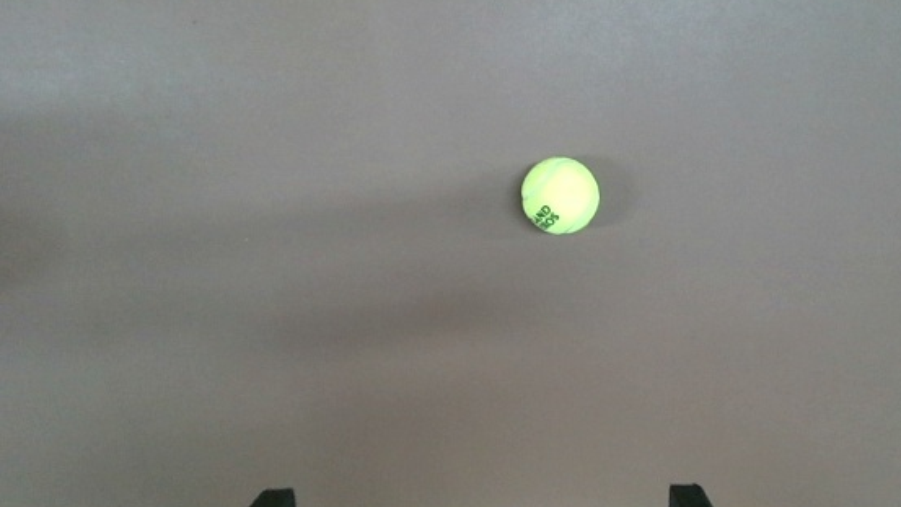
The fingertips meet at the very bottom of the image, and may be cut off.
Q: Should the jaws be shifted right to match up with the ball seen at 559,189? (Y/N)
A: Y
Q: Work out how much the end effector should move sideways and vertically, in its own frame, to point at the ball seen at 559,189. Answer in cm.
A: right 4.3 cm, up 8.1 cm
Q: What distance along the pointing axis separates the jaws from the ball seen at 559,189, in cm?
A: 38.1 cm
